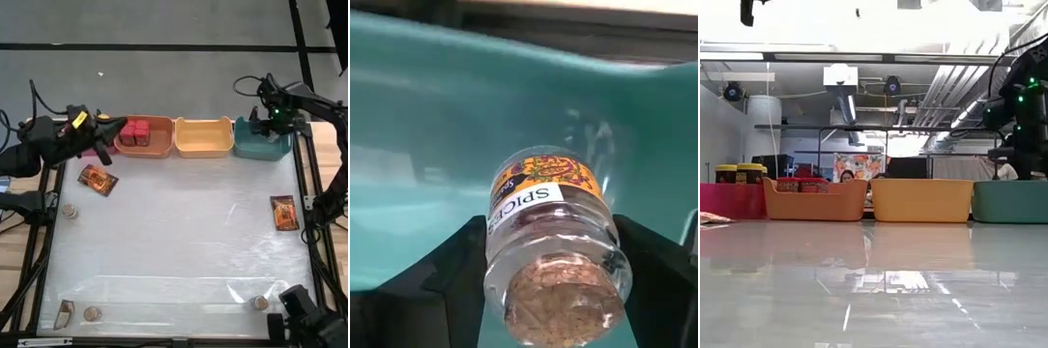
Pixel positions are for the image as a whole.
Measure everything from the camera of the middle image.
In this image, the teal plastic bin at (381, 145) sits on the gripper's left.
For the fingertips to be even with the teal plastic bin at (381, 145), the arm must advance 5.9 centimetres.
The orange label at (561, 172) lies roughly 2.5 centimetres from the fingertips.
